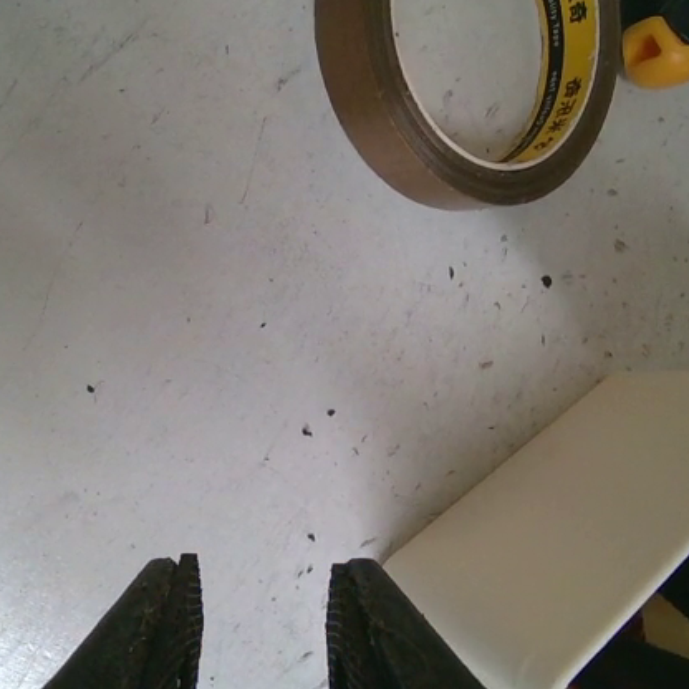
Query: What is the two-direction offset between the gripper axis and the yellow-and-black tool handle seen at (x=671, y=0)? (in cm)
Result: right 12.5 centimeters; up 8.9 centimeters
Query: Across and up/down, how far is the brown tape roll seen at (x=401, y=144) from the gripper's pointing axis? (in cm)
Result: right 3.3 centimeters; up 5.2 centimeters
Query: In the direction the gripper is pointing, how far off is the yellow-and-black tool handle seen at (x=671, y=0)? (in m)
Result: 0.161 meters
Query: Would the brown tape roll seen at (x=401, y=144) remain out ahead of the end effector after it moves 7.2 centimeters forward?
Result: yes
